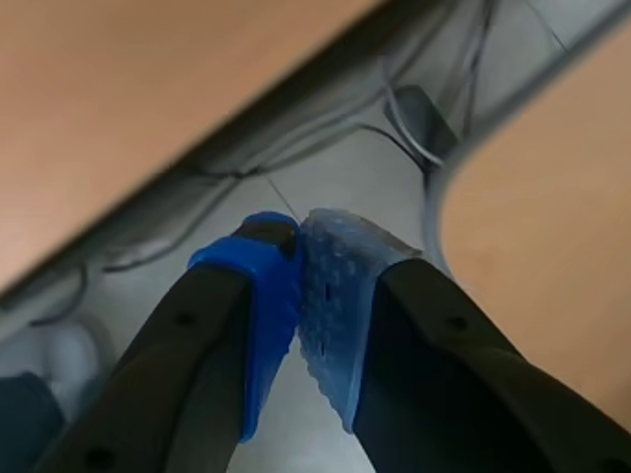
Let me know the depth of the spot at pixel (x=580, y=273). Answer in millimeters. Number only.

375

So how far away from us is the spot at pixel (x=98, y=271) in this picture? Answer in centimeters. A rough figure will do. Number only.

121

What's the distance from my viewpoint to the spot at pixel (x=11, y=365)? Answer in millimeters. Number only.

1209

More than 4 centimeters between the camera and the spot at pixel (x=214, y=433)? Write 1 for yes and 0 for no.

1

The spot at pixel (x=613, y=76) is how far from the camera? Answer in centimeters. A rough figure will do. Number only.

36

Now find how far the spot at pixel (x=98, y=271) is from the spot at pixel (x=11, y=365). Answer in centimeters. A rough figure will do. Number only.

23

